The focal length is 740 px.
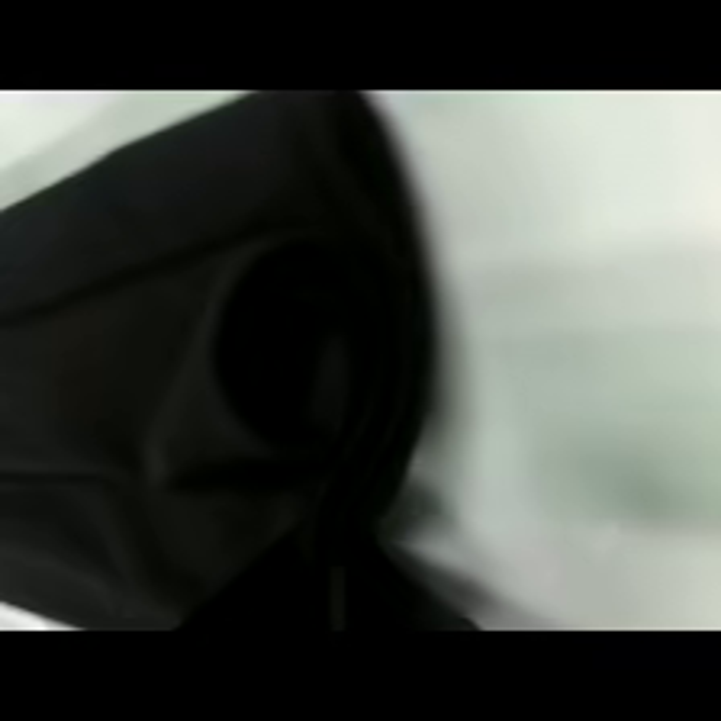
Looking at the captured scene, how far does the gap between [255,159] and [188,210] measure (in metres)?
0.026

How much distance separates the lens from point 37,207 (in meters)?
0.215

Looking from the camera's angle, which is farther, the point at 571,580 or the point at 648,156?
the point at 571,580

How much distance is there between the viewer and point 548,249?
0.398ft

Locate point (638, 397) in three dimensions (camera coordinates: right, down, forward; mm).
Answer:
(55, -1, 125)

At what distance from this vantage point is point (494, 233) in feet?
0.429

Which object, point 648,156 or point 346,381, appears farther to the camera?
point 346,381

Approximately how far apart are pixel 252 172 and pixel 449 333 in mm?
57

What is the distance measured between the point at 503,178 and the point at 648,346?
0.119ft

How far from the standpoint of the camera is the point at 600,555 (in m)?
0.147

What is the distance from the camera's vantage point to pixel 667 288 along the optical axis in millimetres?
113

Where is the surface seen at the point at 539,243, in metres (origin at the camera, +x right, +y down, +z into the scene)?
(0.037, -0.026, 0.122)

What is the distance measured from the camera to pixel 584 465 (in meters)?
0.138

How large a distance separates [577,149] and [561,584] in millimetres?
90

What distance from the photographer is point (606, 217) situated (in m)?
0.113

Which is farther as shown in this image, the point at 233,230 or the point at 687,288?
the point at 233,230

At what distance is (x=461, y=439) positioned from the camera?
6.17 inches

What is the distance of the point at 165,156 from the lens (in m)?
0.175

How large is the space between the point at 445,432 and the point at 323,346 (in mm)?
37

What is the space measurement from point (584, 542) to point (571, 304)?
2.03 inches

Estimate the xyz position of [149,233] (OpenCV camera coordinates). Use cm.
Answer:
(-4.2, -4.3, 19.1)
